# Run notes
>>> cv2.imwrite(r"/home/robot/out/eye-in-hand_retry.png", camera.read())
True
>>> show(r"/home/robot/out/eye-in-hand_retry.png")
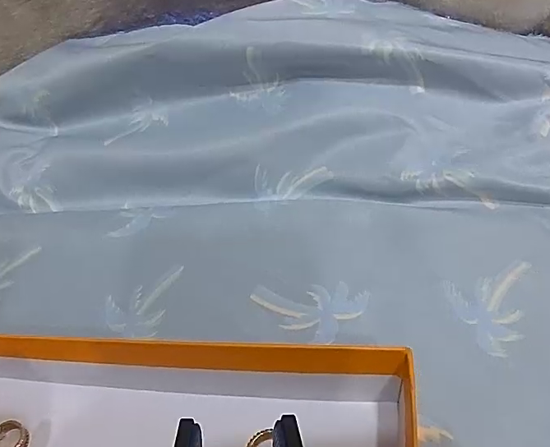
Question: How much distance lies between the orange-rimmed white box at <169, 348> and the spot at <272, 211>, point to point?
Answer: 4.6 inches

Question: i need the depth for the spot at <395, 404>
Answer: 6.7 inches

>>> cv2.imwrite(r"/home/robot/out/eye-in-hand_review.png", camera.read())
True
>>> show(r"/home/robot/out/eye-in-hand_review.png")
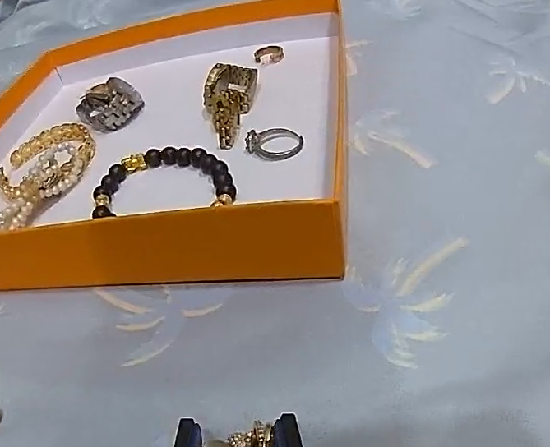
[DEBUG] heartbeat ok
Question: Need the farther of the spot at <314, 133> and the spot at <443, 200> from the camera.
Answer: The spot at <314, 133>

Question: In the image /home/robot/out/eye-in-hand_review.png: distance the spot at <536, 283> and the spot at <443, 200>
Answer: 1.9 inches

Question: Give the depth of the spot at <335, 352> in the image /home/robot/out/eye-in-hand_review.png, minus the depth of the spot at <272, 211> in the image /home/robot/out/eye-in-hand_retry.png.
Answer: -5.3 inches

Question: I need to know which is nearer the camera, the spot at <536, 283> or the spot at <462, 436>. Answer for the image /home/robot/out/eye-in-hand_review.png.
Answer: The spot at <462, 436>

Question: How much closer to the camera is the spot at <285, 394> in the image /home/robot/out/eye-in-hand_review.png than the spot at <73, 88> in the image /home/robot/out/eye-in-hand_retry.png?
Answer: 8.3 inches

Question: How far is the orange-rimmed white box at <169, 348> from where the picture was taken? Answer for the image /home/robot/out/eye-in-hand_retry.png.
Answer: 6.9 inches

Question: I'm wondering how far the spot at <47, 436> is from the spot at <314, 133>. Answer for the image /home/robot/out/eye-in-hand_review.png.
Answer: 6.4 inches

